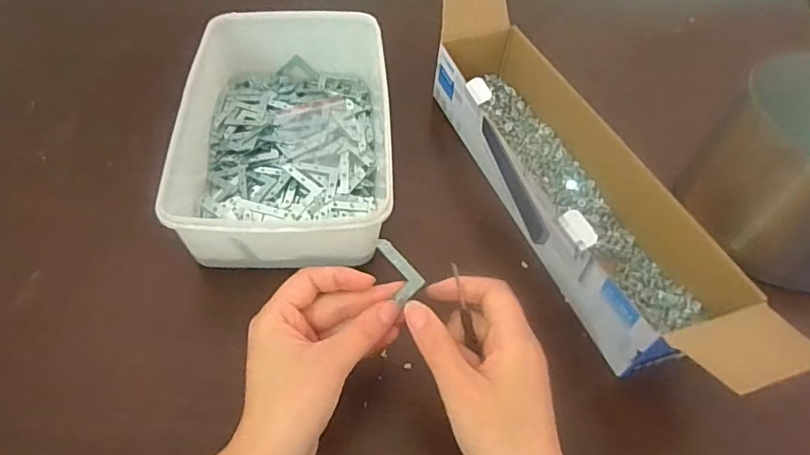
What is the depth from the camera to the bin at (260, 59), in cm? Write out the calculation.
Edge pixels: (273, 12), (273, 268)
Actual size parallel to the image plane ≈ 23.5 cm
Size in pixels = 268 − 12 = 256 px
Focal length ≈ 520 px
Distance = focal length × actual size / size in pixels = 520 × 23.5 / 256 = 47.7 cm
